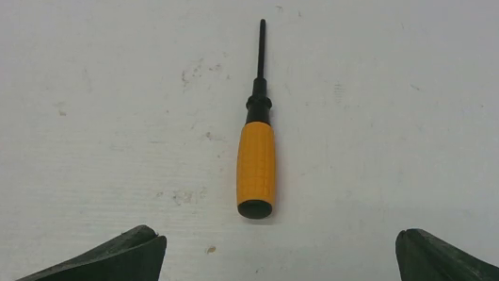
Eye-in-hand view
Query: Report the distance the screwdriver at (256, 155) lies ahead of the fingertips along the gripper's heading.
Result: 7.6 cm.
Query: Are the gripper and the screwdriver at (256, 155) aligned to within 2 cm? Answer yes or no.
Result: No.
